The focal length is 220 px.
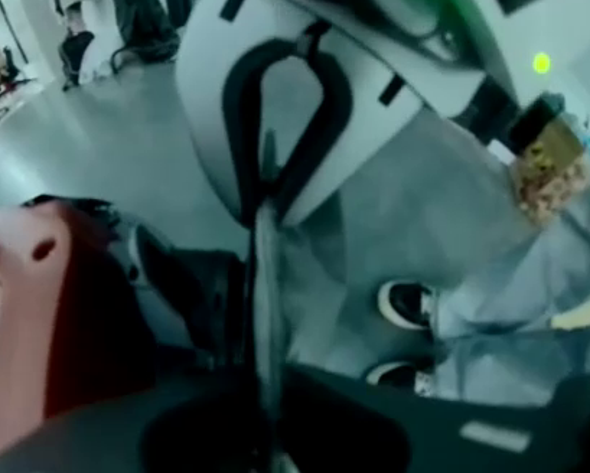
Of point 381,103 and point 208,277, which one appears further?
point 208,277

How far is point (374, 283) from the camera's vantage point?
0.564m

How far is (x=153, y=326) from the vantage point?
94 mm

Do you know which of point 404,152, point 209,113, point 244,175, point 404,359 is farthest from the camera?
point 404,152

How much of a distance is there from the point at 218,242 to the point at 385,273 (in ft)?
1.520

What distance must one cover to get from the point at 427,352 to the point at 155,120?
131.6 centimetres

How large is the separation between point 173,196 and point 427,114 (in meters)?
1.513

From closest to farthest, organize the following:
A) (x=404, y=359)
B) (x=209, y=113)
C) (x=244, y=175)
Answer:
(x=209, y=113) → (x=244, y=175) → (x=404, y=359)

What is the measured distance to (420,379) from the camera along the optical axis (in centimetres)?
38.0

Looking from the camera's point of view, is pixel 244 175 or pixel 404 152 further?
pixel 404 152

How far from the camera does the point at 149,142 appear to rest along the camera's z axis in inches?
28.75

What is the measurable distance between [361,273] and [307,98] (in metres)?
0.845

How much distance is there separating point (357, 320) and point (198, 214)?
1.682ft

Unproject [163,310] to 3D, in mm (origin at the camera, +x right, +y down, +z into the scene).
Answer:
(-65, 36, 92)

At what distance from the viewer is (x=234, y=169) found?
0.323 ft

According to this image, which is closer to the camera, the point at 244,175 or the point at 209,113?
the point at 209,113

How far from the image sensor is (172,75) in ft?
3.473

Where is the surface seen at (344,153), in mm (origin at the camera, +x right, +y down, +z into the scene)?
(23, -38, 97)

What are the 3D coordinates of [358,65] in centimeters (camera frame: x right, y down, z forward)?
(2.5, -6.4, 7.1)

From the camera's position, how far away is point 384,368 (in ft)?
1.376

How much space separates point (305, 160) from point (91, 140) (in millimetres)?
1202

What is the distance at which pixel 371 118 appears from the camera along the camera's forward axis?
0.281ft

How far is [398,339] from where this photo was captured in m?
0.491
